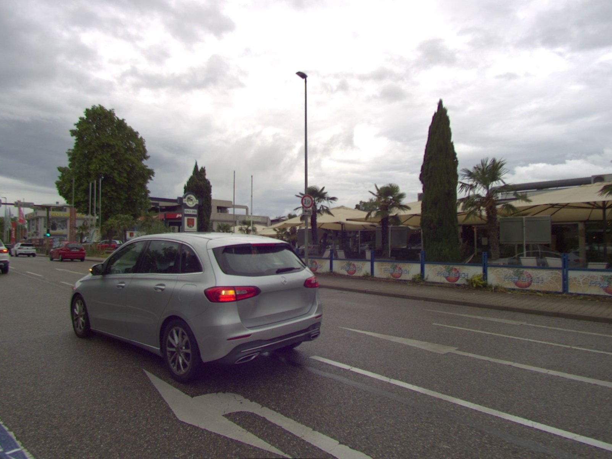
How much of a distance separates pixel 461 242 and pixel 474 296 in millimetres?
4180

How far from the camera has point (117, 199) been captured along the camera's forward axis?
46.2m

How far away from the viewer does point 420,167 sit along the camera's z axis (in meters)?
15.1

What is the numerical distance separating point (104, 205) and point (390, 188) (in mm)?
40528

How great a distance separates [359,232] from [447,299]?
23.8m

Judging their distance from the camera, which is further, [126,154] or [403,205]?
[126,154]

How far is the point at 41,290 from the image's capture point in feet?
35.7

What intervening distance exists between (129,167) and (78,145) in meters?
6.37

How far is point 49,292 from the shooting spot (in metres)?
10.5

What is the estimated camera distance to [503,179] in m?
12.6

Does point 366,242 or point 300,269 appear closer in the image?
point 300,269

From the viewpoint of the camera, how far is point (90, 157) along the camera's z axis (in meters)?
44.8

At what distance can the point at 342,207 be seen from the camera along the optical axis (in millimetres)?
24566

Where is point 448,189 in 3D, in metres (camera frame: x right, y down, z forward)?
(5.22, -1.44, 14.32)

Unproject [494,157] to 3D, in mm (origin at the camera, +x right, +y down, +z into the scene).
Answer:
(6120, -2277, 12803)

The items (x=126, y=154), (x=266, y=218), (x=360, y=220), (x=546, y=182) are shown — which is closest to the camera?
(x=360, y=220)

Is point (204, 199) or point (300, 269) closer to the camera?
point (300, 269)

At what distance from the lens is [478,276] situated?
12.1 meters

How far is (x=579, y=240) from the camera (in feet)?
66.0

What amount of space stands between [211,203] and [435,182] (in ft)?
63.3

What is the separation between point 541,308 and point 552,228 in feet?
16.9

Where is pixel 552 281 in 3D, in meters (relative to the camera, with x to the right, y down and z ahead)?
(6.76, 1.39, 10.92)

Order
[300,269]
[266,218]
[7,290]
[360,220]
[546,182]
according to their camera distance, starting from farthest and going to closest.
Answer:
[266,218]
[546,182]
[360,220]
[7,290]
[300,269]
